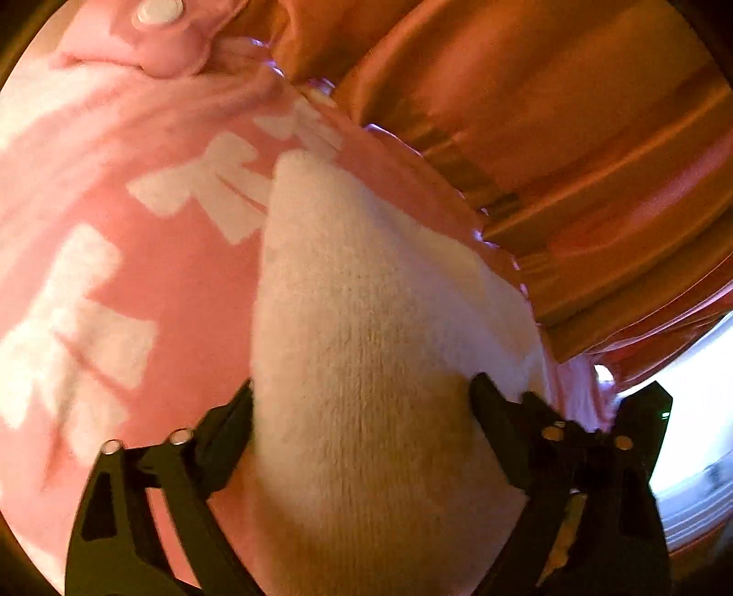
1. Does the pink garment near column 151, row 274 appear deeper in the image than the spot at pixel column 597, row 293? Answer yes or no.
no
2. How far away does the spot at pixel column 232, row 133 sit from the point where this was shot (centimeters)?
19.1 cm
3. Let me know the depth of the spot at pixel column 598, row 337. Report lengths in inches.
14.0 in
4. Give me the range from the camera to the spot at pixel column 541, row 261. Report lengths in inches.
16.2 in
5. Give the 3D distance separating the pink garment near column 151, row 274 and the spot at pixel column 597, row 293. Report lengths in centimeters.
52.9 cm
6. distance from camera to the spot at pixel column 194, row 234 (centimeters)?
13.9 cm
